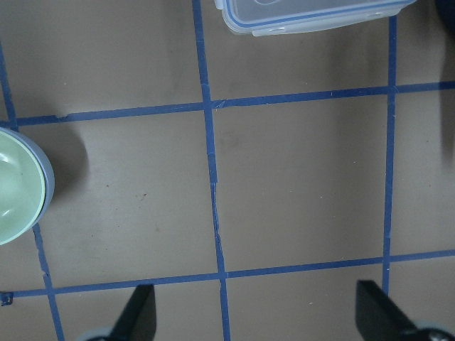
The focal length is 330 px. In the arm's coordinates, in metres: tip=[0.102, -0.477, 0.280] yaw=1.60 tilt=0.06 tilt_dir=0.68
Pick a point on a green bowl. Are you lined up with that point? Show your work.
Green bowl: at (23, 185)
Where the gripper would land: (230, 180)
Offset right in the image ≈ -0.268 m
Offset up in the image ≈ 0.003 m
Image right, in the arm's axes = (cos(yaw), sin(yaw)) = (cos(1.60), sin(1.60)) = (-0.029, 1.000)
Image up, in the arm's axes = (-sin(yaw), cos(yaw)) = (-1.000, -0.029)
Move = offset right × image right + offset up × image up = -0.268 × (-0.029, 1.000) + 0.003 × (-1.000, -0.029) = (0.005, -0.268) m
New position = tip + move = (0.102, -0.477) + (0.005, -0.268) = (0.107, -0.745) m
Distance to move = √(0.005² + (-0.268)²) = 0.268 m
Lined up (within 0.02 m)? 0.268 ≥ 0.02, so no
